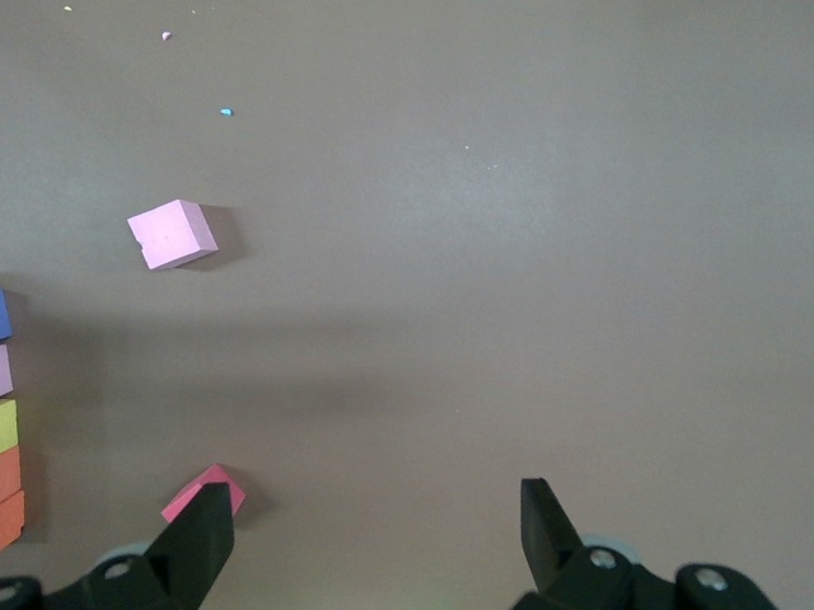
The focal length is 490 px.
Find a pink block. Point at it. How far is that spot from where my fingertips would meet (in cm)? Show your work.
Where the fingertips would meet: at (377, 486), depth ≈ 16.4 cm
Pink block: at (173, 234), depth ≈ 53.8 cm
Ahead = object depth − fingertip depth = 53.8 − 16.4 = 37.4 cm
Right of the fingertips ≈ -24.9 cm
Down from the fingertips ≈ -14.0 cm
Distance = √(ahead² + right² + down²) = √(37.4² + (-24.9)² + (-14.0)²) = 47.1 cm
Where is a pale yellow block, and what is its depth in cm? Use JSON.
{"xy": [9, 441], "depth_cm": 60.9}
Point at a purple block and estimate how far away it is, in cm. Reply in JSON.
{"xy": [6, 386], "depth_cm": 60.6}
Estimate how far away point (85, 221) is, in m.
0.591
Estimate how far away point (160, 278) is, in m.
0.602
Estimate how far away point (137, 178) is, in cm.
58.6
